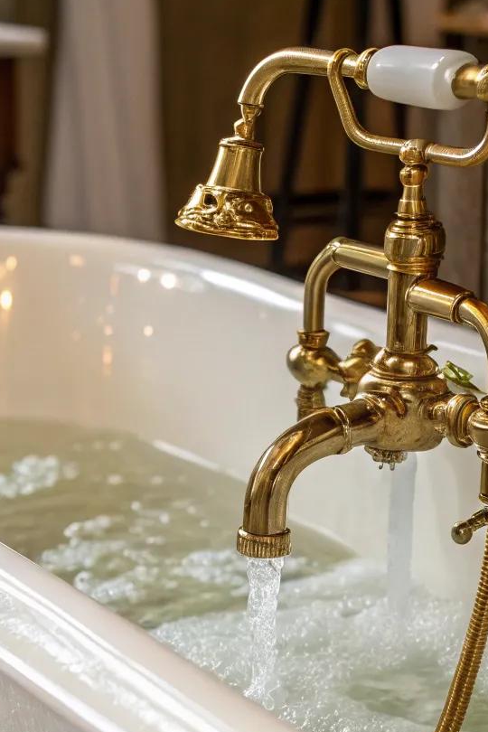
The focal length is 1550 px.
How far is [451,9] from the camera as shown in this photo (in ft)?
13.0

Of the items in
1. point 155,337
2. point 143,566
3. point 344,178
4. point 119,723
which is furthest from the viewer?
point 344,178

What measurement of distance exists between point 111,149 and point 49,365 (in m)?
1.37

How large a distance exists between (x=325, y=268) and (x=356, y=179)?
2.22m

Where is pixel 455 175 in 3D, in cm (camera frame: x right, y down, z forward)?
(24, -22, 182)

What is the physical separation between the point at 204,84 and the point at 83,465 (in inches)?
77.1

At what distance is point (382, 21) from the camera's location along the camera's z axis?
3.71 metres

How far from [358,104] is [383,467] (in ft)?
8.31

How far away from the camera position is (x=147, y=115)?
328cm

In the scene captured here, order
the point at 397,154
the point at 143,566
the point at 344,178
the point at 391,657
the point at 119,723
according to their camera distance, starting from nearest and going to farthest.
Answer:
the point at 119,723 → the point at 397,154 → the point at 391,657 → the point at 143,566 → the point at 344,178

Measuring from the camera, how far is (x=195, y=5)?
352 centimetres

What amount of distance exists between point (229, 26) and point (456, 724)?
2751 millimetres

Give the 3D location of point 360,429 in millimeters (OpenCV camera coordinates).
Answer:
(81, 45, 1091)

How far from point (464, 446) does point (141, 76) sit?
7.45ft

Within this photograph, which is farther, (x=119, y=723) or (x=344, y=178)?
(x=344, y=178)

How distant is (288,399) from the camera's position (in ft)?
5.41

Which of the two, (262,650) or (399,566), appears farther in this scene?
(399,566)

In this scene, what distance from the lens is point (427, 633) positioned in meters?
1.33

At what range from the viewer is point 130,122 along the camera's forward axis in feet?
10.7

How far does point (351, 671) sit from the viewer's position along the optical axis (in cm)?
125

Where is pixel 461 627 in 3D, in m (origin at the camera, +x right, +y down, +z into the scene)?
(0.19, 0.23, 1.33)

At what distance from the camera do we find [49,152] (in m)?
3.24

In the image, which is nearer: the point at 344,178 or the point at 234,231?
the point at 234,231
